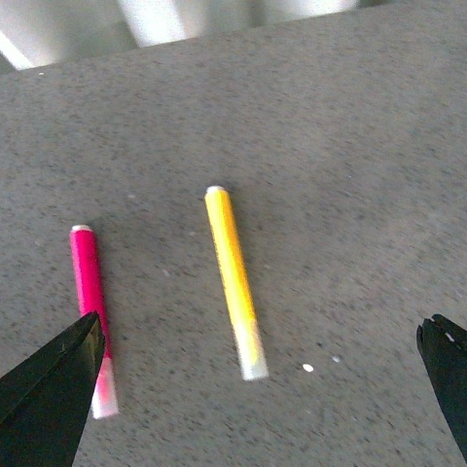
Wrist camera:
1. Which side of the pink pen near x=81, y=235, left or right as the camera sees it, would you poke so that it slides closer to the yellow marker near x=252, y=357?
Left.
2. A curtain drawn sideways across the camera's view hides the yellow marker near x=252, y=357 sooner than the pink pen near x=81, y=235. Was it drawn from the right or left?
Right.
